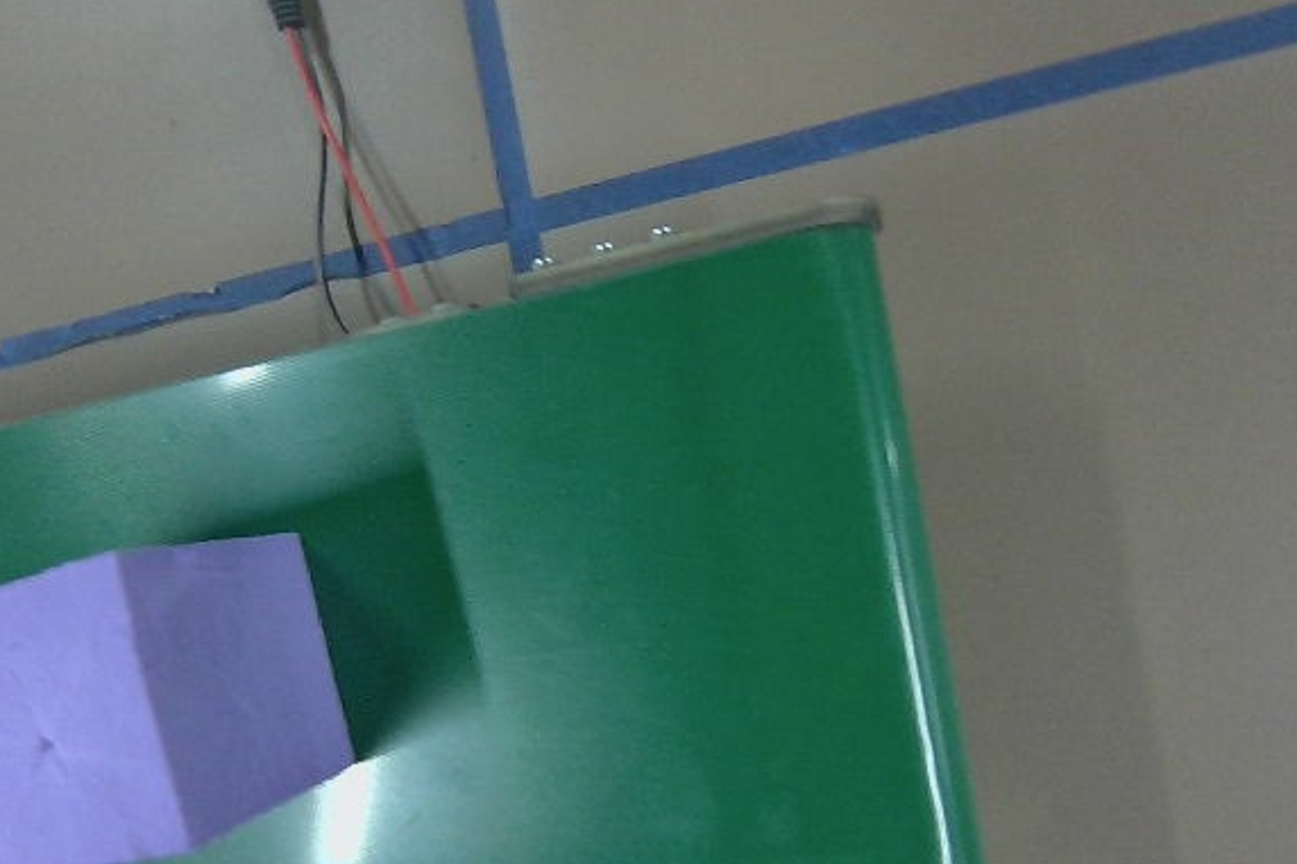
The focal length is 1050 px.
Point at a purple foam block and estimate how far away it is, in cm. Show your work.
Position in the image: (121, 704)
Edge pixels: (90, 558), (164, 852)
Size in the image = sqrt((164 - 90)**2 + (852 - 558)**2) = 303 px
Real size ~ 6.1 cm
Distance = focal length * real size / size in the image = 1050 * 6.1 / 303 = 21.1 cm
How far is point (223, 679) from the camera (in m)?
0.225
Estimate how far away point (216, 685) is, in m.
0.223
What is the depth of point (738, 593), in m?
0.228
